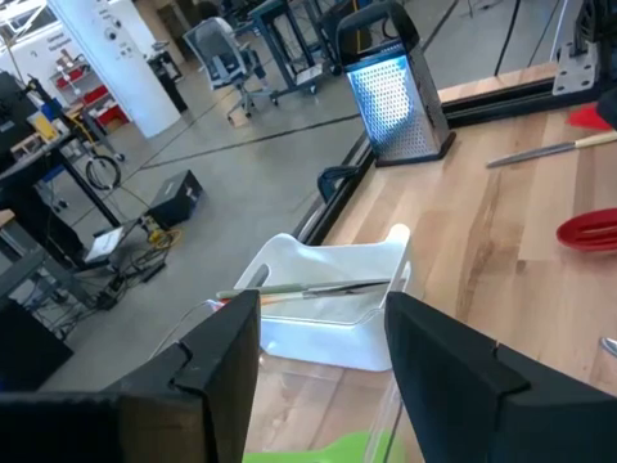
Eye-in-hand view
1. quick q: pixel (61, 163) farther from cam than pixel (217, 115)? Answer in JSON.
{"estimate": false}
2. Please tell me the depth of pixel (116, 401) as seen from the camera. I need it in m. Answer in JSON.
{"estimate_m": 0.03}
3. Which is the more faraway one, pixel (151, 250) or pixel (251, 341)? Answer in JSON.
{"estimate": "pixel (151, 250)"}
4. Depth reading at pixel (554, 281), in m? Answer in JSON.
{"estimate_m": 0.41}
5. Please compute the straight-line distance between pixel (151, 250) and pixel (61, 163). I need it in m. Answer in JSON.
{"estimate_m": 0.93}
